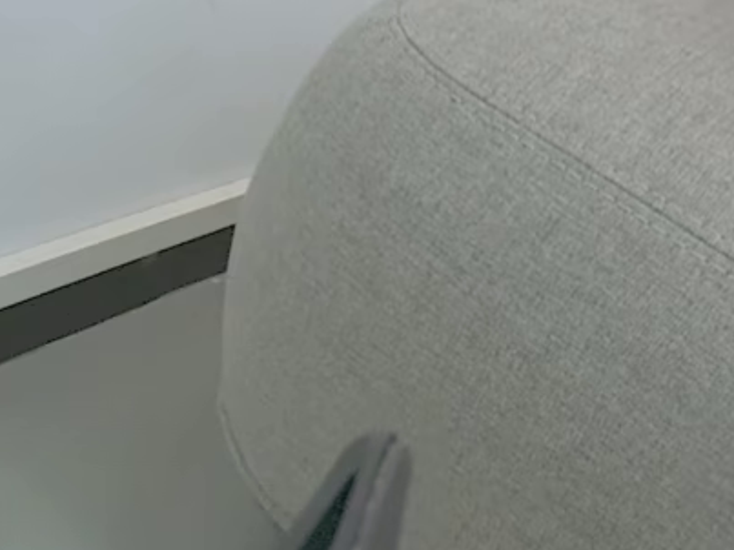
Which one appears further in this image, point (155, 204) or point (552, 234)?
point (155, 204)

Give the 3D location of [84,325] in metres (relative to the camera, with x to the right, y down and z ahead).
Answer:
(-0.181, 0.035, 0.641)

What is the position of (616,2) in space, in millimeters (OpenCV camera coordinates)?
(90, -99, 324)

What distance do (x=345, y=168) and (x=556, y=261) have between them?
8.9 centimetres

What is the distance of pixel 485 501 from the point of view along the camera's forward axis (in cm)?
30.1

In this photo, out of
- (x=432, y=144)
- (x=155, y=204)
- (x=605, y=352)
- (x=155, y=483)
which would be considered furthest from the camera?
(x=155, y=204)

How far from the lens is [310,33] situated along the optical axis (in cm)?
64.7

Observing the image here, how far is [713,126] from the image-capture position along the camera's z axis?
0.274m

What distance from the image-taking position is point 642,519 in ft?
0.843

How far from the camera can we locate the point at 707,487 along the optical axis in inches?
9.51

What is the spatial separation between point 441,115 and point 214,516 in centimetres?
32.7

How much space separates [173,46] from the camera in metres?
0.579

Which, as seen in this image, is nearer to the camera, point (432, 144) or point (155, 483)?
point (432, 144)

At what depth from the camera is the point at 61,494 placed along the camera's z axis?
1.773 ft

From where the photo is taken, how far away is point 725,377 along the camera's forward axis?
0.240 meters

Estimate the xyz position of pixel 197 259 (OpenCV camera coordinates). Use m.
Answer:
(-0.115, -0.009, 0.680)

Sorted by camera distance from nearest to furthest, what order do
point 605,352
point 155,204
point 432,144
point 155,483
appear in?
point 605,352 → point 432,144 → point 155,483 → point 155,204

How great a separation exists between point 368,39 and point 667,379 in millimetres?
168

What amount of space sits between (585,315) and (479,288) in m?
0.037

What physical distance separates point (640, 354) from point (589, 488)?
4.7 cm

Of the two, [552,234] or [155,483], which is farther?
[155,483]

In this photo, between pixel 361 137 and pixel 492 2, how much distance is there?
0.069m

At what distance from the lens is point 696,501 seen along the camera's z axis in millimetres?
244
